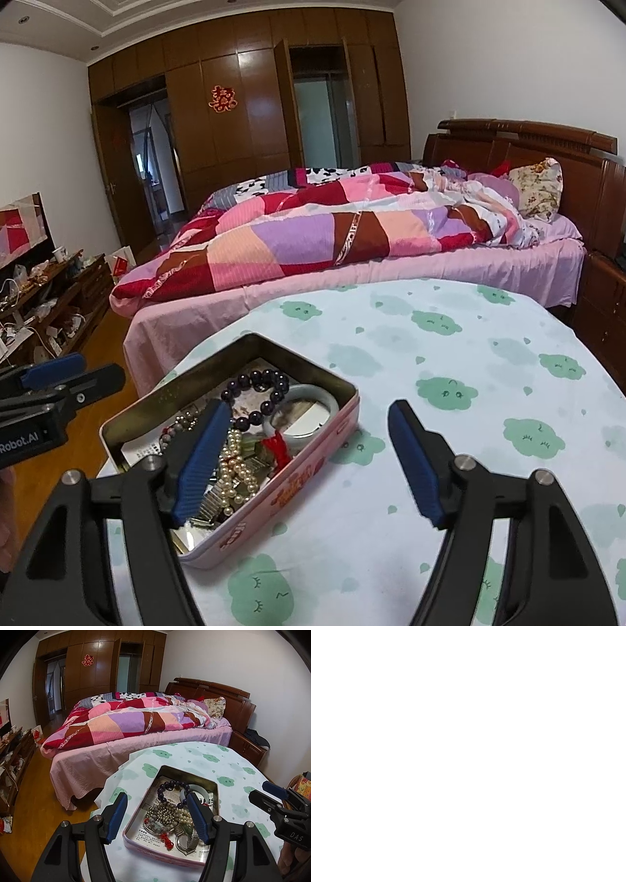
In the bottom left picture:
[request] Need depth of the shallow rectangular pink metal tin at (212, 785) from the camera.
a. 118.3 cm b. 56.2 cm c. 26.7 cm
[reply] c
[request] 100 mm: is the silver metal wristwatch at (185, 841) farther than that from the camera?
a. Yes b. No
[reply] a
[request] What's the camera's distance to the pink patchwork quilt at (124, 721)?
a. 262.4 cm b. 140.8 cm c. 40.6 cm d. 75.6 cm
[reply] d
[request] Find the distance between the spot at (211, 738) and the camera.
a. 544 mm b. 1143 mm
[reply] b
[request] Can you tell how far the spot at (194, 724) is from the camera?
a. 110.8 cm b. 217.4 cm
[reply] a
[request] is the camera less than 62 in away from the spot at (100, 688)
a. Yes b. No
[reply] b
